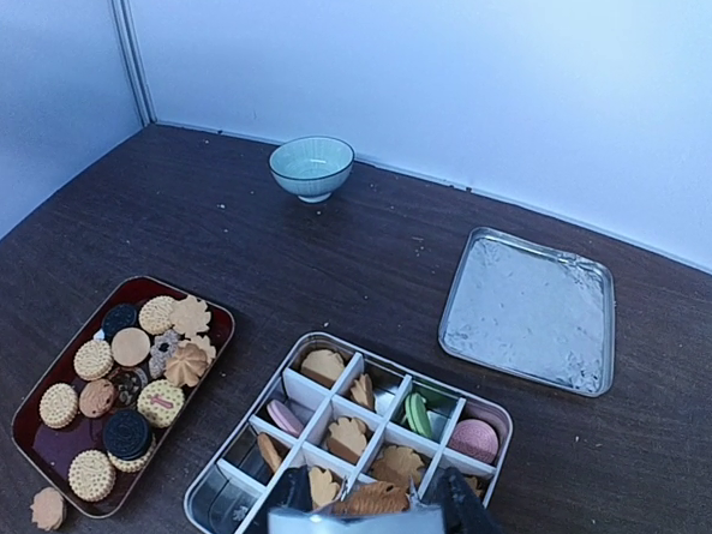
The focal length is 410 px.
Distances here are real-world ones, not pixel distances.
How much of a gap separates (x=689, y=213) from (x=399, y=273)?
43.2 centimetres

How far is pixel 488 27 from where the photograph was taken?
1.399 feet

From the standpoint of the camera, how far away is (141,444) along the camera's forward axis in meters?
0.281

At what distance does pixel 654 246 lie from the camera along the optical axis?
49.6cm

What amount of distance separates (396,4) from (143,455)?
0.576 metres

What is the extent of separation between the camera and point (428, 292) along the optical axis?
0.432 meters

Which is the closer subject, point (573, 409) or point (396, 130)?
point (573, 409)

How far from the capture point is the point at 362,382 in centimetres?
31.3

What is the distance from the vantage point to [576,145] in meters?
0.471

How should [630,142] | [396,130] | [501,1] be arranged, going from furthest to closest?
[396,130], [630,142], [501,1]

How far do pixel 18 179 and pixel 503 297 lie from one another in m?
0.816

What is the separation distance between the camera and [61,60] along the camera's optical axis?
55.4cm

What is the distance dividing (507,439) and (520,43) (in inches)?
17.37

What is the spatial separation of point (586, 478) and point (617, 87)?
1.439ft

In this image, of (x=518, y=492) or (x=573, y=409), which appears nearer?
(x=518, y=492)

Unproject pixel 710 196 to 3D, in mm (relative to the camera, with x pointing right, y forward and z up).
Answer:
(488, 407, 99)

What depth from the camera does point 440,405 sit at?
30.8 centimetres

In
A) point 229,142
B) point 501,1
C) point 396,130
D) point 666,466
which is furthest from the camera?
point 229,142

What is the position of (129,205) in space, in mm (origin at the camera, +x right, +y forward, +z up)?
(-349, 556, 94)

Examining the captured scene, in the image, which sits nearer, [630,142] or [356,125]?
[630,142]

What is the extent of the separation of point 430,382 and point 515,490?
0.396ft

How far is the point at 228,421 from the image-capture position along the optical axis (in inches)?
12.95

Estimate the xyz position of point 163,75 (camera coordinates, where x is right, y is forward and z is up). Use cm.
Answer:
(-39.3, 70.4, 39.0)
